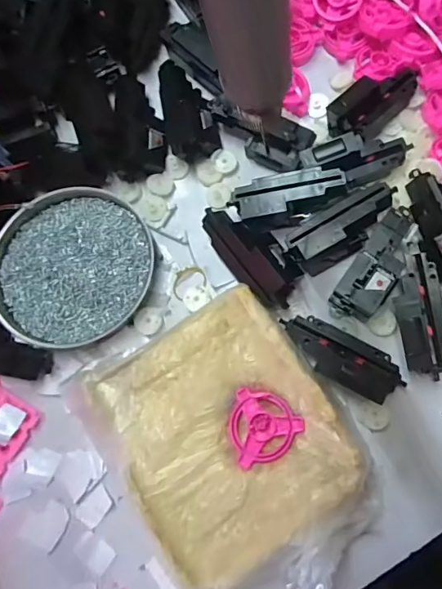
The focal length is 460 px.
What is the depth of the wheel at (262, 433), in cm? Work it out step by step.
Edge pixels: (249, 386), (249, 470)
Real size ≈ 6.4 cm
Apparent size = 470 − 386 = 84 px
Depth = focal length × real size / apparent size = 460 × 6.4 / 84 = 35.0 cm
